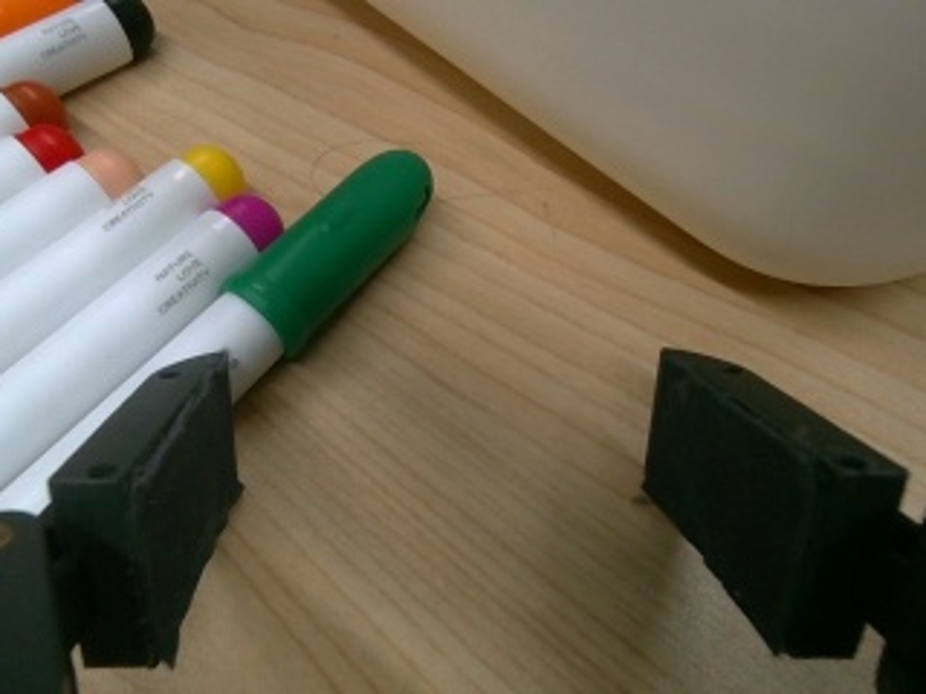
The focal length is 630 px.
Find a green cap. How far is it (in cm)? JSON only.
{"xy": [308, 273], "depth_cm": 10.9}
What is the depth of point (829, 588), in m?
0.06
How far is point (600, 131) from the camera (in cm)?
12.5
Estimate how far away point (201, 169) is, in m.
0.12
